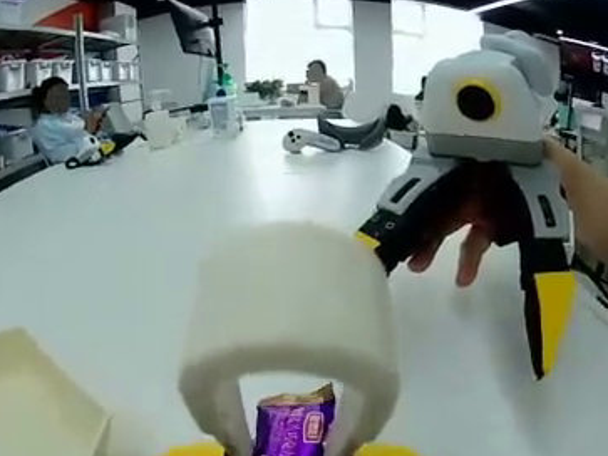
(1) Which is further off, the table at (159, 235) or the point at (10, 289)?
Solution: The table at (159, 235).
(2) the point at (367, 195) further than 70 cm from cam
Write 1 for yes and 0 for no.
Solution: 0
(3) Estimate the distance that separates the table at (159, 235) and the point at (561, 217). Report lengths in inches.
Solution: 15 in.
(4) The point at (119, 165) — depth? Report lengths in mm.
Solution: 833 mm.
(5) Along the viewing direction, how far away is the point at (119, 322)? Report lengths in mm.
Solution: 226 mm.
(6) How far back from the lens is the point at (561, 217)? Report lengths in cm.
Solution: 16 cm.
